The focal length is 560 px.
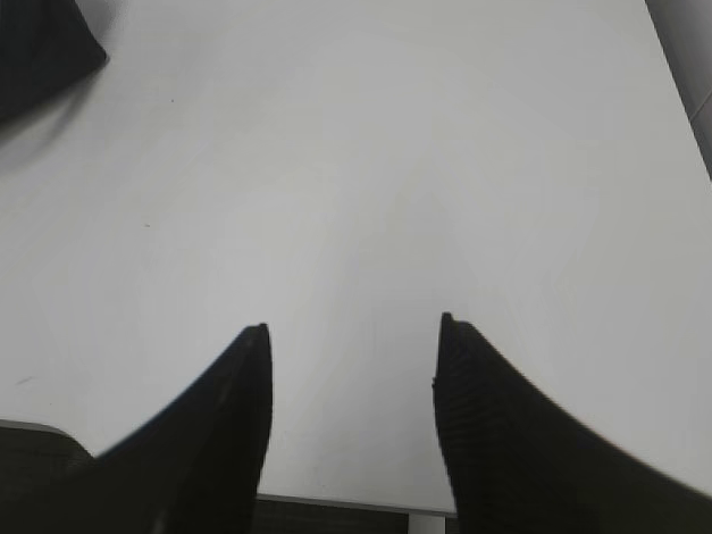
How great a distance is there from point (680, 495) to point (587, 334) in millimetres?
348

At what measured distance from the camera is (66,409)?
341 millimetres

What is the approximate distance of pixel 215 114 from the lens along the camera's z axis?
1.545 ft

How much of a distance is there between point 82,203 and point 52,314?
0.090 metres

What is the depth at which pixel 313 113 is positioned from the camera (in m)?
0.481

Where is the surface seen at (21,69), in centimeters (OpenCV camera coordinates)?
(-24.4, -14.4, 40.6)

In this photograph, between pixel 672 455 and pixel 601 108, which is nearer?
pixel 672 455

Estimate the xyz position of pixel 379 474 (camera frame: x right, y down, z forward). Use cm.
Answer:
(1.4, 12.2, 33.5)

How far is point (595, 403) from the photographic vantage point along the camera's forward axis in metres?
0.364

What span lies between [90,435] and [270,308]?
0.130 meters

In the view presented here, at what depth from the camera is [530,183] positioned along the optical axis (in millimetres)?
457

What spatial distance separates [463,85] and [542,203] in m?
0.143

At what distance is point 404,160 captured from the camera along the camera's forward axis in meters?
0.461

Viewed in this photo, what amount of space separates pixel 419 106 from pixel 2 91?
32.5 cm

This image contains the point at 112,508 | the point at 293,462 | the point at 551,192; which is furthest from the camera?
the point at 551,192

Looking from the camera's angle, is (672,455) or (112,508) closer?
(112,508)

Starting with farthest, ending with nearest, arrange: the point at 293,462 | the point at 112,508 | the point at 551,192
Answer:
the point at 551,192 → the point at 293,462 → the point at 112,508

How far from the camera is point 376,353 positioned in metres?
0.373

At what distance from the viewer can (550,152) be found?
47.6 centimetres

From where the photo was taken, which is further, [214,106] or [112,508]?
[214,106]

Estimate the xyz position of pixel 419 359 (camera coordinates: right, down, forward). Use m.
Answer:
(0.042, 0.062, 0.373)

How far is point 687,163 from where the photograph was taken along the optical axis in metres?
0.480

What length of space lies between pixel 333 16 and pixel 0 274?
37.4 centimetres
